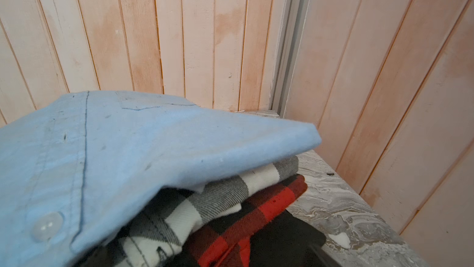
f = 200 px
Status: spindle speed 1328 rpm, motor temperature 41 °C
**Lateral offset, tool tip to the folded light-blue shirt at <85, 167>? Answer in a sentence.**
The left/right gap between the gripper fingers and the folded light-blue shirt at <85, 167> measures 75 millimetres left.

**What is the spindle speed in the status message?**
The spindle speed is 1328 rpm.

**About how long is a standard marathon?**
A standard marathon is about 42.2 kilometres long.

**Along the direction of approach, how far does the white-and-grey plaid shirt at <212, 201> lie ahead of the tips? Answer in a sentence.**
The gripper's remaining advance to be level with the white-and-grey plaid shirt at <212, 201> is 33 millimetres.

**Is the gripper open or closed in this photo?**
The gripper's state can't be made out clearly in this photo.

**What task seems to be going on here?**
Stacking folded clothes

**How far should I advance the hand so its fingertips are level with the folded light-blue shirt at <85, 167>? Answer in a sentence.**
The along-axis distance from the fingertips to the folded light-blue shirt at <85, 167> works out to 41 millimetres.

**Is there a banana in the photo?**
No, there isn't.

